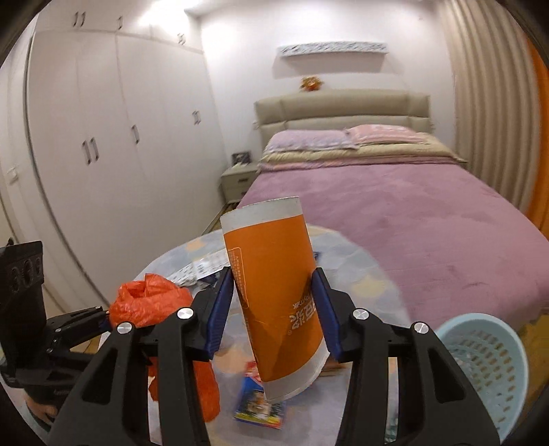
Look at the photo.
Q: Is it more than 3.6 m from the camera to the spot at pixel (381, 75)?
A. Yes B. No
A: B
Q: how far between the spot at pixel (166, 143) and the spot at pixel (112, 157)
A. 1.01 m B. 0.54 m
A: B
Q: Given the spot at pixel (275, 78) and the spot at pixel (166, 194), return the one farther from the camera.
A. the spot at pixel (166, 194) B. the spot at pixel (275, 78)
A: B
